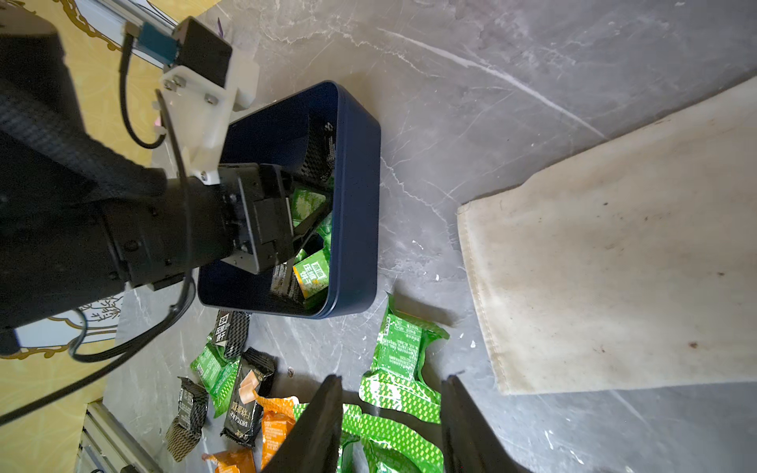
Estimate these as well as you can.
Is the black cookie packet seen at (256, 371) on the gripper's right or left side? left
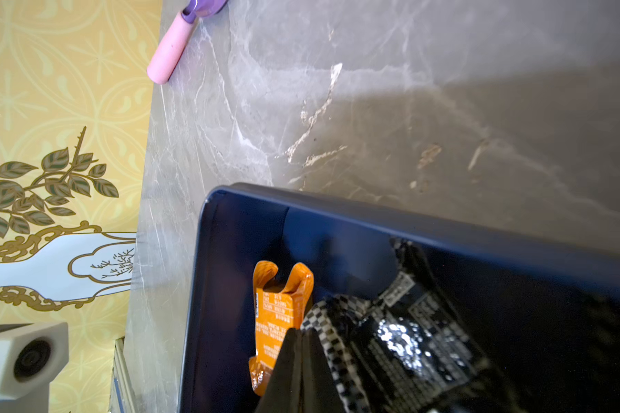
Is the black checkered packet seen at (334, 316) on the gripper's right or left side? right
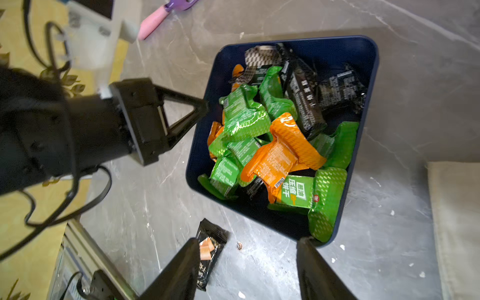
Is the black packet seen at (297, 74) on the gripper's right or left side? right
